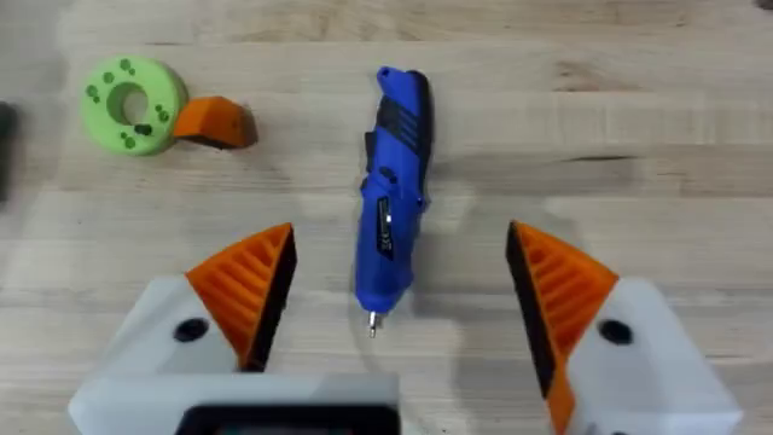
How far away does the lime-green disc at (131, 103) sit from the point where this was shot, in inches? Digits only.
15.9

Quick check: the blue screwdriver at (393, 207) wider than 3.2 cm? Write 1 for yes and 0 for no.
1

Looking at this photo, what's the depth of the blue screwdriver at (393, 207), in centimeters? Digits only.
35.5

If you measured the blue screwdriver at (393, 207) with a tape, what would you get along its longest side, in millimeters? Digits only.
203

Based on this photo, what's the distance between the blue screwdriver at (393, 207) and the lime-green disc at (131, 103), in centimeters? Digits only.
26.3

